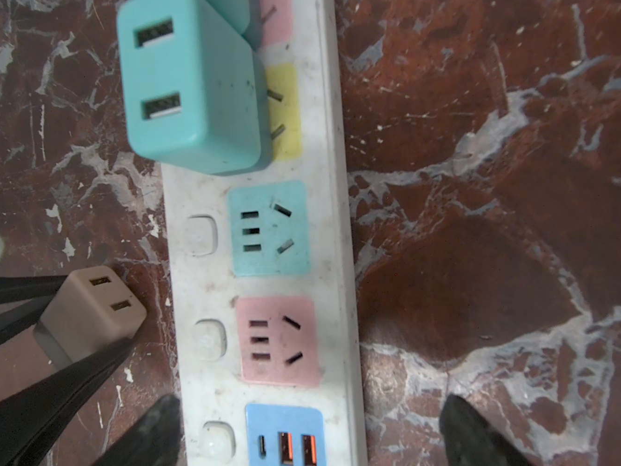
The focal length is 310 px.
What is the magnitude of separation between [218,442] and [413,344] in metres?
0.094

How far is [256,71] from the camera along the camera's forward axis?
111 millimetres

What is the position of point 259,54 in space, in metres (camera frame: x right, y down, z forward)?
(-0.020, -0.065, 0.122)

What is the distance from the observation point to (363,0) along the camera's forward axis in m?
0.140

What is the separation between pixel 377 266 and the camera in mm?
145

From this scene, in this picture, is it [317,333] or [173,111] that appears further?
[317,333]

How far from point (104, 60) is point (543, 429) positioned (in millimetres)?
277

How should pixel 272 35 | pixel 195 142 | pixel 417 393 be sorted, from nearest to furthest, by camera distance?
pixel 195 142
pixel 272 35
pixel 417 393

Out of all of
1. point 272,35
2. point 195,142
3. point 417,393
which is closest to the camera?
point 195,142

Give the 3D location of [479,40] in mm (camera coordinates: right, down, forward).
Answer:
(69, -74, 129)

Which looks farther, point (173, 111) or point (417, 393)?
point (417, 393)

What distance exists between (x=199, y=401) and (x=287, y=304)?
60 mm

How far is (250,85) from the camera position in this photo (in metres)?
0.105

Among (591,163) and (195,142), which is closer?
(195,142)

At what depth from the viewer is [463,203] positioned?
0.134 meters

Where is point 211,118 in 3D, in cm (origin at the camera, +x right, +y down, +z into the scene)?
(-2.6, -2.8, 8.3)

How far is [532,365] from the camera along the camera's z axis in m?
0.131

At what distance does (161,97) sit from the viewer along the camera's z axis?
84mm

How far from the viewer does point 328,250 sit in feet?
0.393

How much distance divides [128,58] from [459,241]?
133 mm

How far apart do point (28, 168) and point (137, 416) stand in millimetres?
162

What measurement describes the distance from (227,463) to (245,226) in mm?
97

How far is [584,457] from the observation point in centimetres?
12.8
